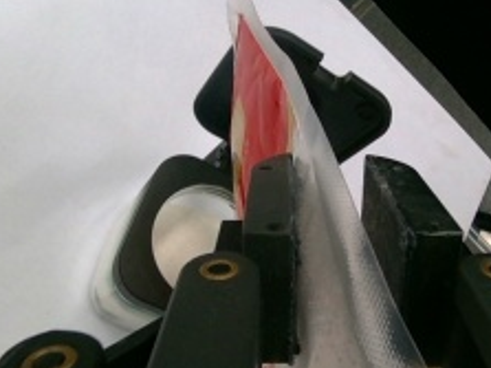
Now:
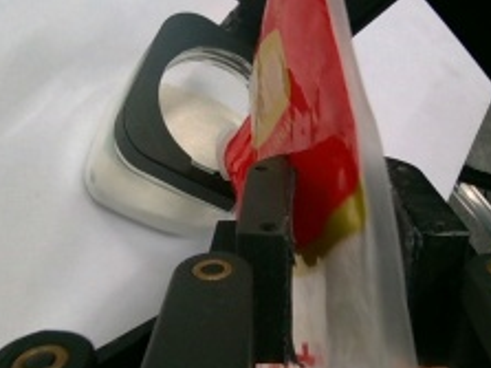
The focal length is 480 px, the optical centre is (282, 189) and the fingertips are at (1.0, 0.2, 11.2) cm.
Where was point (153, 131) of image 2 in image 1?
[144, 274]
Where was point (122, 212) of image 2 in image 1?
[125, 328]
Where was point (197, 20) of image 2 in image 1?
[189, 161]
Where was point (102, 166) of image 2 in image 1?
[104, 292]
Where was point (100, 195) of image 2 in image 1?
[103, 313]
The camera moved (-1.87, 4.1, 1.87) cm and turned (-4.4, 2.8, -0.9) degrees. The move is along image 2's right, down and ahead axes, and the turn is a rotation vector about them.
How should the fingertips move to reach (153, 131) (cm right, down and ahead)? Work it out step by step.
Same point in image 1: (144, 274)
Lens distortion: small
Without the rotation = (144, 274) rotated by (4.4, -2.8, 0.9) degrees = (119, 235)
Parallax in y = 235 − 131 = 104 px
Pixels from centre = 235 − 189 = 46 px
Depth = (focal length × move down − pixels from centre × move ahead) / parallax = (480 × 4.1 − 46 × 1.87) / 104 = (1968 − 86.02) / 104 = 1881.98 / 104 = 18.1 cm
Right of the camera = (x − centre x) × depth / focal length = (153 − 282) × 18.1 / 480 = -4.9 cm
Down from the camera = (y − centre y) × depth / focal length = (131 − 189) × 18.1 / 480 = -2.2 cm
From the fingertips = (right, down, depth) − fingertips = (-4.9, -2.2, 18.1) − (1.0, 0.2, 11.2) = (-5.9, -2.4, 6.9) cm
Would closing now pinch that exact spot? no
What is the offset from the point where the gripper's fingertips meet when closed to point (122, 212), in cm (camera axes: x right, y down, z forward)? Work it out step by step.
Same point in image 1: (125, 328)
Lens distortion: small
Without the rotation = (125, 328) rotated by (4.4, -2.8, 0.9) degrees = (100, 288)
Parallax in y = 288 − 212 = 76 px
Pixels from centre = 288 − 189 = 99 px
Depth = (focal length × move down − pixels from centre × move ahead) / parallax = (480 × 4.1 − 99 × 1.87) / 76 = (1968 − 185.13) / 76 = 1782.87 / 76 = 23.5 cm
Right of the camera = (x − centre x) × depth / focal length = (122 − 282) × 23.5 / 480 = -7.8 cm
Down from the camera = (y − centre y) × depth / focal length = (212 − 189) × 23.5 / 480 = 1.1 cm
From the fingertips = (right, down, depth) − fingertips = (-7.8, 1.1, 23.5) − (1.0, 0.2, 11.2) = (-8.8, 0.9, 12.3) cm
Would closing now pinch that exact spot? no
